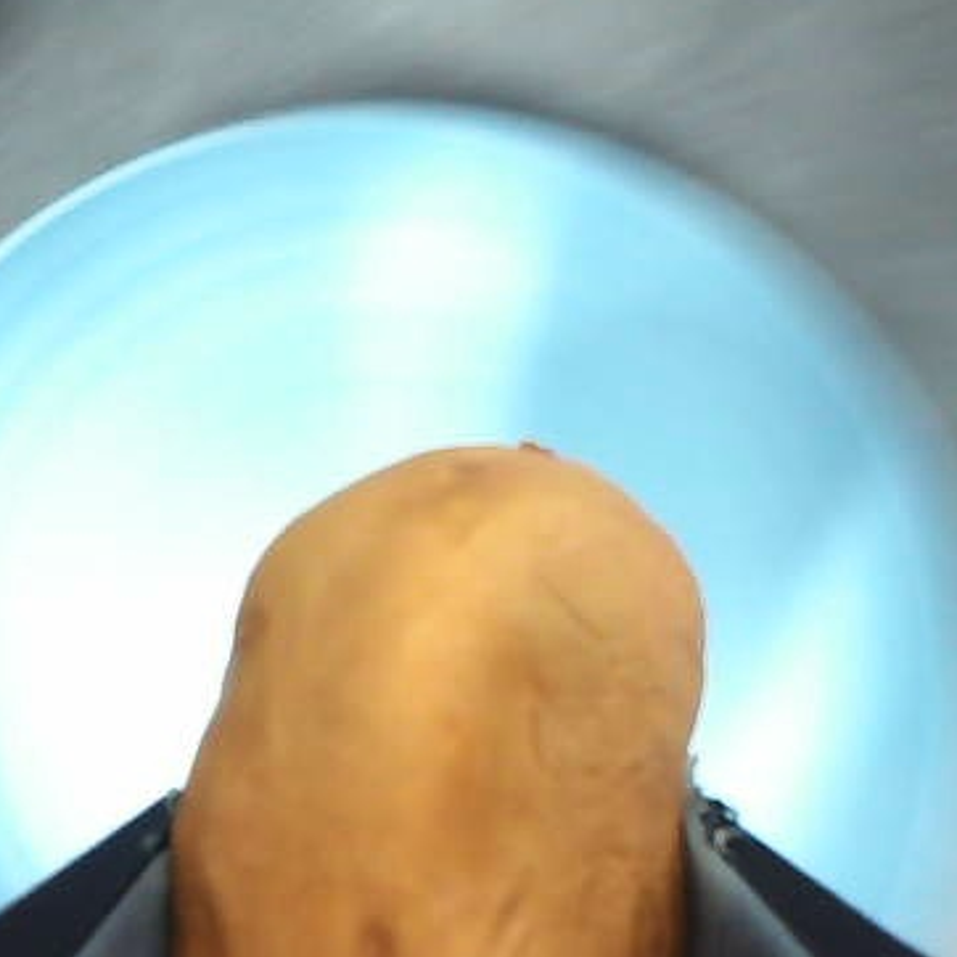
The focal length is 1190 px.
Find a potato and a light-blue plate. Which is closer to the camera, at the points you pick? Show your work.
Potato: at (432, 886), depth ≈ 9.8 cm
Light-blue plate: at (286, 305), depth ≈ 21.5 cm
Compare the depths: 9.8 < 21.5
Closer: potato
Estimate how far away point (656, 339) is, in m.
0.215
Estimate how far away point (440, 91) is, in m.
0.219
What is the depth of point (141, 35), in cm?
21.8
